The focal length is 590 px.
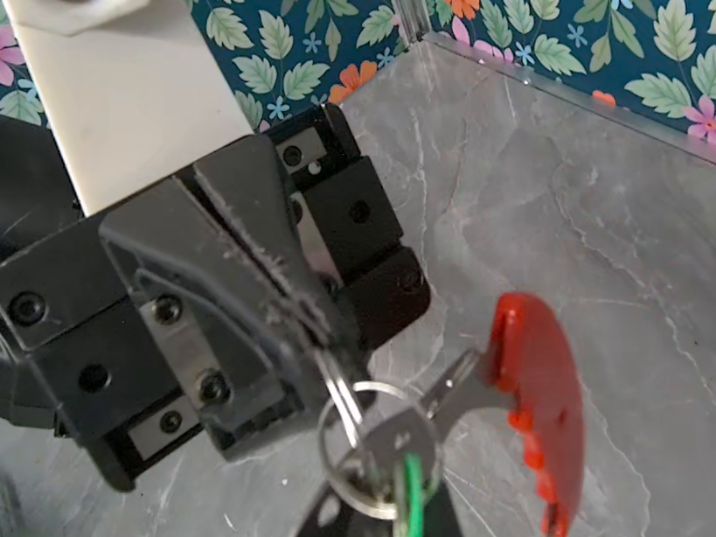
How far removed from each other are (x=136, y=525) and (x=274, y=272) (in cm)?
51.2

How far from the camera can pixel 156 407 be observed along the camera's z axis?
165 millimetres

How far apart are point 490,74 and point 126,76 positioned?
677 mm

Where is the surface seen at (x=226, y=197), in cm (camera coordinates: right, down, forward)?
(-3.0, -1.6, 13.8)

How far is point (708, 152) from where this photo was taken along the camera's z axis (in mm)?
573

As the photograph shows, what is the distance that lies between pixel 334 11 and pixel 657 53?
0.454 meters

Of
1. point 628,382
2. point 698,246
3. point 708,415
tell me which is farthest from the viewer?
point 698,246

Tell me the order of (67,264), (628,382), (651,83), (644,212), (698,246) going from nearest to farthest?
(67,264) → (628,382) → (698,246) → (644,212) → (651,83)

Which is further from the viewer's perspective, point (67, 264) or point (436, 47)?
point (436, 47)

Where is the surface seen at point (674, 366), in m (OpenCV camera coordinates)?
(0.252, 0.069, 0.468)

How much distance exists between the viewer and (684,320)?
48.6 centimetres

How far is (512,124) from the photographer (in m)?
0.685

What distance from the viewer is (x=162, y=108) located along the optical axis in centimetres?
15.0

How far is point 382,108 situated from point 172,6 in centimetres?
66.1

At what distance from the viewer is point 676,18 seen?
525mm

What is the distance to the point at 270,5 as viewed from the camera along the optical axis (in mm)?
772

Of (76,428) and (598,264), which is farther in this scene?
(598,264)

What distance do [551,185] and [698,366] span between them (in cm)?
22.7

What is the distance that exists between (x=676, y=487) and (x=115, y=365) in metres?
0.405

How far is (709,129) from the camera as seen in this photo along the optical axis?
1.875ft

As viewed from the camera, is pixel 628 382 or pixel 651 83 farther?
pixel 651 83

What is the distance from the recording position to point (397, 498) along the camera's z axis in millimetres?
85

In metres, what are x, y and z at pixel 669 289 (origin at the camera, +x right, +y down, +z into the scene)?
(0.271, 0.014, 0.505)
